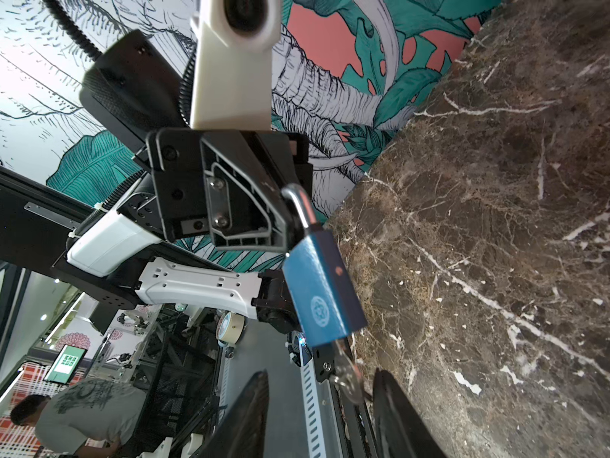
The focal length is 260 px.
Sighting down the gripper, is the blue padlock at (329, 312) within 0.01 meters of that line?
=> No.
